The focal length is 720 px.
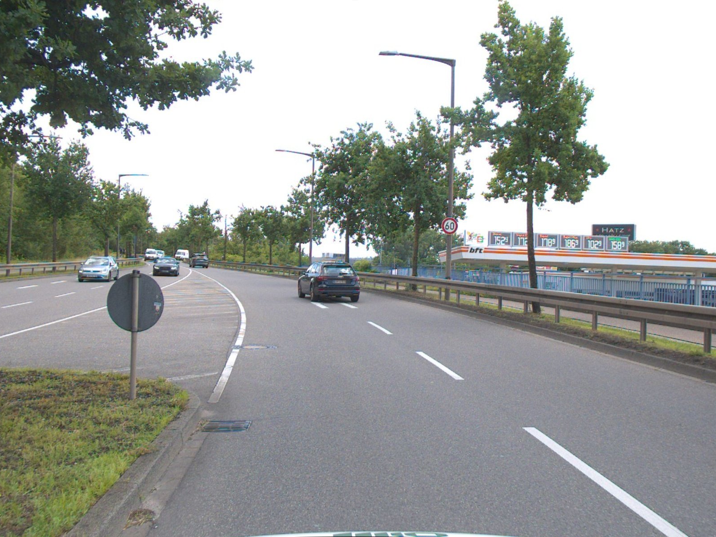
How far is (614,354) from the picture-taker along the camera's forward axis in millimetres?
12426

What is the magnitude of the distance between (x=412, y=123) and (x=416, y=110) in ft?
4.70

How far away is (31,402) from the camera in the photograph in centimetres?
752

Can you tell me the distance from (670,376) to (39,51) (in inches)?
342

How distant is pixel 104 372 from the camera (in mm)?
10779

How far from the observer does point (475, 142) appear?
65.9 ft

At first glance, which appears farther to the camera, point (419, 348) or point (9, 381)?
point (419, 348)

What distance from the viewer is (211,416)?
308 inches

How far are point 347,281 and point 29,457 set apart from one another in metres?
20.3

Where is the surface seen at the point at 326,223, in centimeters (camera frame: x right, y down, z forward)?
(-196, -271, 4573)

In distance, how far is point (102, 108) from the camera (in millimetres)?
7471

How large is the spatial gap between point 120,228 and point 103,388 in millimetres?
70385

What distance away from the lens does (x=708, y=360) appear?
10.3 metres

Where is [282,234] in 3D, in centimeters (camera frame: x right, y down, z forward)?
(-725, -311, 6965)

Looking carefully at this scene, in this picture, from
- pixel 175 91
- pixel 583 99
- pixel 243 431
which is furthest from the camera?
pixel 583 99

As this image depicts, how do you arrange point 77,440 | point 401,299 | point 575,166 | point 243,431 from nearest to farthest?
point 77,440 → point 243,431 → point 575,166 → point 401,299

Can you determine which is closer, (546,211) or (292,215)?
(546,211)

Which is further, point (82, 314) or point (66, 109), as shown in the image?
point (82, 314)

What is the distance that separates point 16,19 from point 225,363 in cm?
731

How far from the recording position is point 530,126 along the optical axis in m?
20.2

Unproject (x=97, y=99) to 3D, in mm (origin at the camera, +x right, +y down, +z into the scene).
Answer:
(-3054, -1895, 8434)

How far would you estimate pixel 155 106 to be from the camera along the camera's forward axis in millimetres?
8290

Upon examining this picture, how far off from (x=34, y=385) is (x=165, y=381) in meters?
1.50
